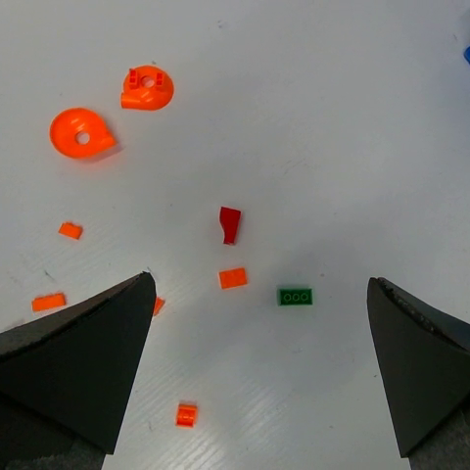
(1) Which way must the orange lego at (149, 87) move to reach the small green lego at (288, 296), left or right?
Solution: right
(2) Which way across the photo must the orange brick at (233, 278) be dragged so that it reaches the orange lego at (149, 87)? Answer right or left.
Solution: left
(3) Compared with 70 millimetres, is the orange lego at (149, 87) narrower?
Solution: yes
